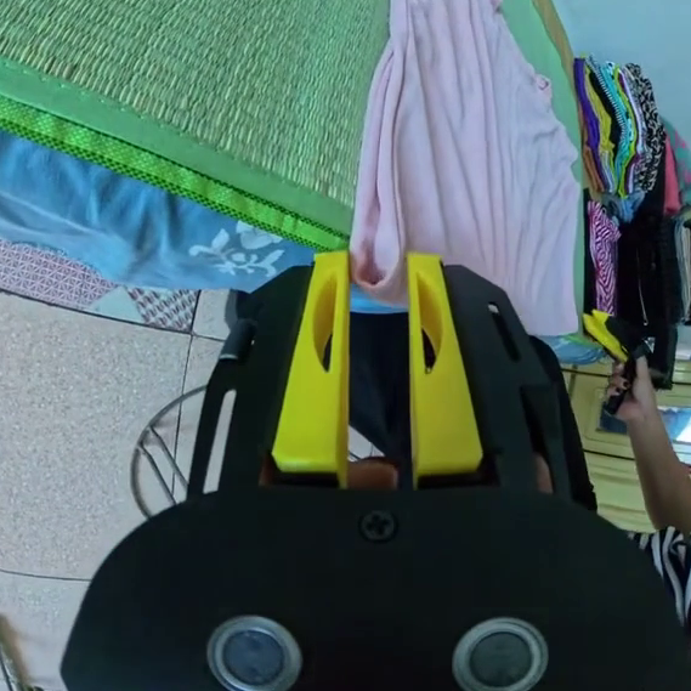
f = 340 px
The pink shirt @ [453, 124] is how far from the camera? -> The range from the camera to the pink shirt @ [453, 124] is 29.3 centimetres.
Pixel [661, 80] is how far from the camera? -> The range from the camera to pixel [661, 80] is 70.6 centimetres.
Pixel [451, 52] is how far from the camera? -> The range from the camera to pixel [451, 52] is 26.6 centimetres.
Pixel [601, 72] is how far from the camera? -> The range from the camera to pixel [601, 72] is 69.9 centimetres.
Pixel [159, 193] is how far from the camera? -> The range from the camera to pixel [159, 193] is 16.4 centimetres.
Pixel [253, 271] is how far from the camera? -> The range from the camera to pixel [253, 271] is 26.5 centimetres.
